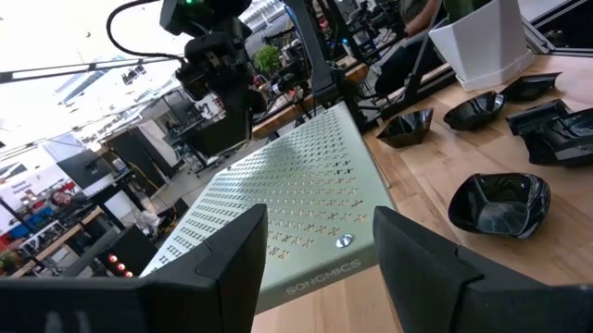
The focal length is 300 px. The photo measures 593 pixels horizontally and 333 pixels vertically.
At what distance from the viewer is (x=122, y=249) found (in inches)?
123.51

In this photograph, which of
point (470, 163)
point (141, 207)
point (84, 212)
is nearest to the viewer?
point (470, 163)

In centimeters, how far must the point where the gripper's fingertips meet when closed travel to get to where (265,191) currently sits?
19.8

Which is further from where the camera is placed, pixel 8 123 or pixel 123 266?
pixel 8 123

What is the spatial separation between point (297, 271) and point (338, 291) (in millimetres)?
206

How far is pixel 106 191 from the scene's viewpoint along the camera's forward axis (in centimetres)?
346.7

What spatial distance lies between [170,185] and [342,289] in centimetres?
400.3

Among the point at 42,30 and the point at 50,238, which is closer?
the point at 50,238

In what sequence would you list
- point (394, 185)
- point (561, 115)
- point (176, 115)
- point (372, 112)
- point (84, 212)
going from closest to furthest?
1. point (561, 115)
2. point (394, 185)
3. point (372, 112)
4. point (84, 212)
5. point (176, 115)

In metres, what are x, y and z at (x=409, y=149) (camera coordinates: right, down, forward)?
(0.198, -0.034, 0.538)

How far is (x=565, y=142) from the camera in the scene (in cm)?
30.2

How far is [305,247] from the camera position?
0.596 feet

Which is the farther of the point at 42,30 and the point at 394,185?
the point at 42,30

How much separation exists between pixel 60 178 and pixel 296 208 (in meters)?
4.413

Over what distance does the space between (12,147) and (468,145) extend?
4.799m

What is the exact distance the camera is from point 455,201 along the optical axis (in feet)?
1.082

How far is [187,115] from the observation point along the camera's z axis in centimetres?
432.4

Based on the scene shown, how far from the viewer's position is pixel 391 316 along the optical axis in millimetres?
283

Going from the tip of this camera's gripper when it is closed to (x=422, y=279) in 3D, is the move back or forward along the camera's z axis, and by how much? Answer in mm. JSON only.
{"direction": "back", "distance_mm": 36}

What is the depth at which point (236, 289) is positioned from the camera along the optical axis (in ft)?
0.224

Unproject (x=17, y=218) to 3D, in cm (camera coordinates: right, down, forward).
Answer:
(-263.2, 47.3, 277.4)

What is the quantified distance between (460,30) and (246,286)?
60.0cm

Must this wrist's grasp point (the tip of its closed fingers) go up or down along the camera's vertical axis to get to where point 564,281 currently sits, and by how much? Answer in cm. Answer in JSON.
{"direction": "down", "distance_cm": 6.7}

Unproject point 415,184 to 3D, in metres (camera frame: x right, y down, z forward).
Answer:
(0.171, 0.024, 0.438)

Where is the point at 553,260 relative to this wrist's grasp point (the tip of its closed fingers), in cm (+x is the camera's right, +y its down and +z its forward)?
(19.8, 5.6, 13.3)

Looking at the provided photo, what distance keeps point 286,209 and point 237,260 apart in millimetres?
171

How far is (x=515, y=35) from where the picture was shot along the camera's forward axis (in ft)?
1.699
